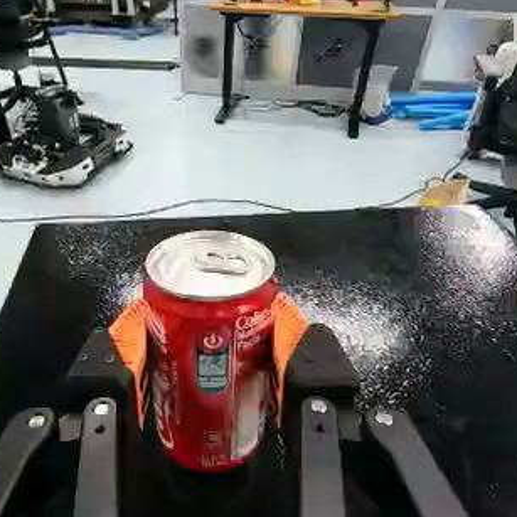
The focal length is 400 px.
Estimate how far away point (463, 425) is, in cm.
23.9
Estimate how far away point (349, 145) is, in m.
2.459
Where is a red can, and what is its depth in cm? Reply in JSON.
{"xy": [211, 280], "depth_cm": 16.0}
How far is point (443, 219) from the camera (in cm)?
41.6
